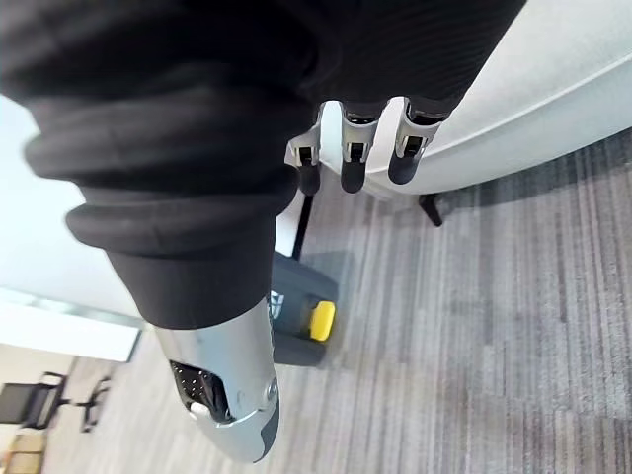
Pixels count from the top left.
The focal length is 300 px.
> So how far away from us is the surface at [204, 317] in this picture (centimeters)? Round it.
7 centimetres
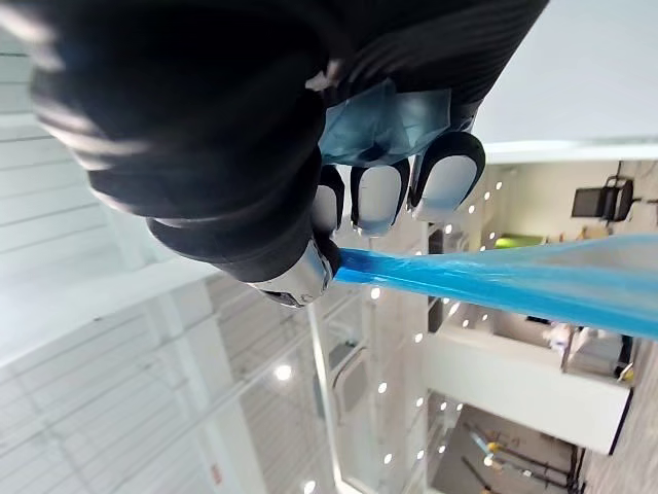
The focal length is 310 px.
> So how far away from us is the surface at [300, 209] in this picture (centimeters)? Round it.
8 centimetres
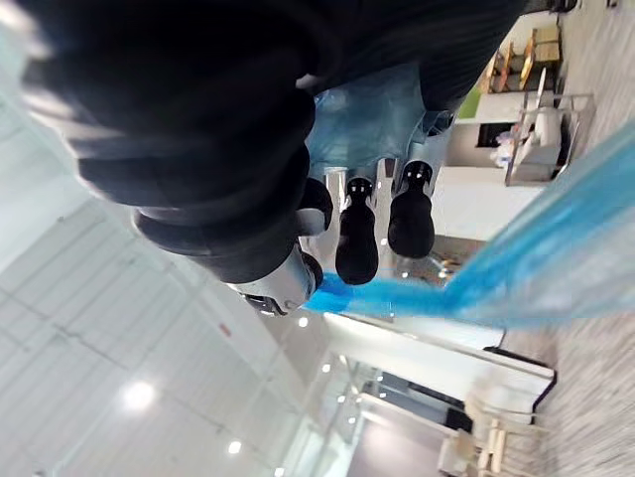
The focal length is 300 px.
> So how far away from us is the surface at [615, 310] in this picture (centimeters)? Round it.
15 centimetres
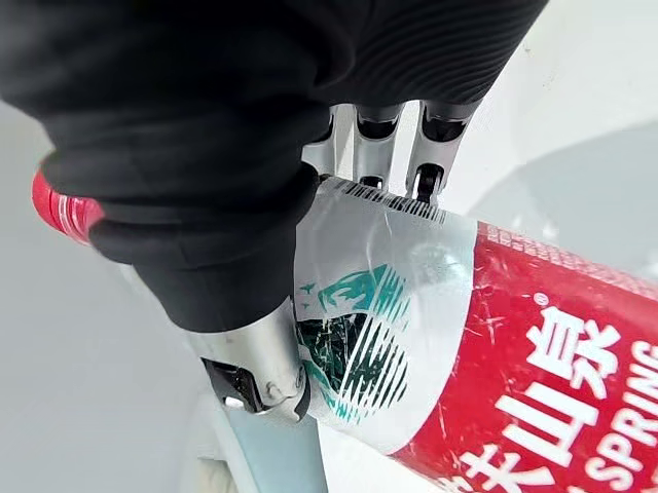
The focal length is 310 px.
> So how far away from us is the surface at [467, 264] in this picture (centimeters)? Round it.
10 centimetres
